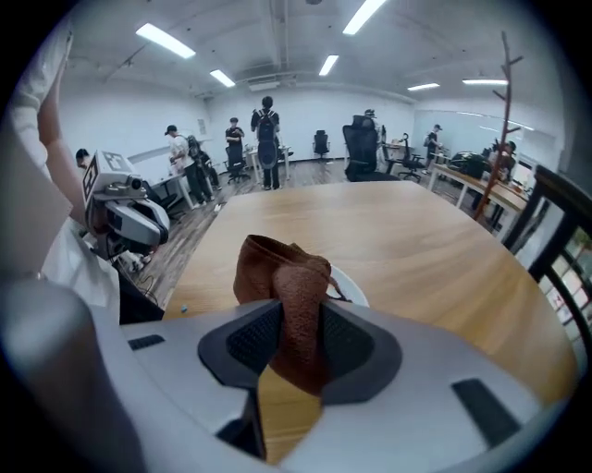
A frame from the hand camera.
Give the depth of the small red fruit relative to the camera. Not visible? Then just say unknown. unknown
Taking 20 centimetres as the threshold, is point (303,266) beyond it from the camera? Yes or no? no
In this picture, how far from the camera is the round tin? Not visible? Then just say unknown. unknown
